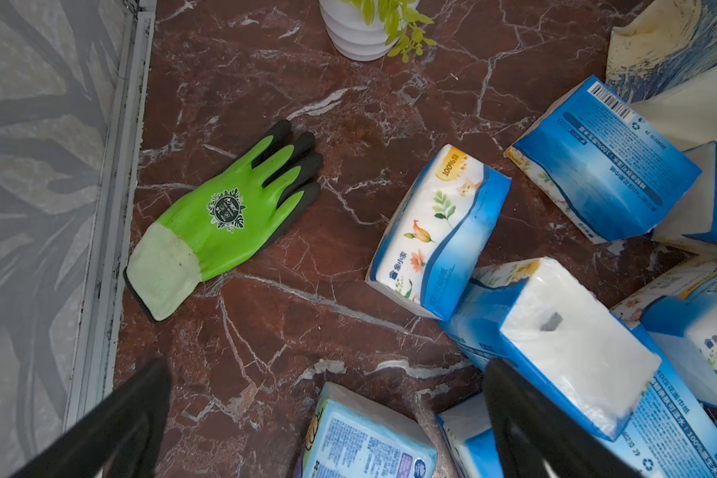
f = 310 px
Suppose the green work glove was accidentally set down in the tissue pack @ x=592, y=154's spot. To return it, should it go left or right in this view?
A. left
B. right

A. left

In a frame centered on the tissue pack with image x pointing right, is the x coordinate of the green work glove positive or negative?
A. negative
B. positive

A. negative

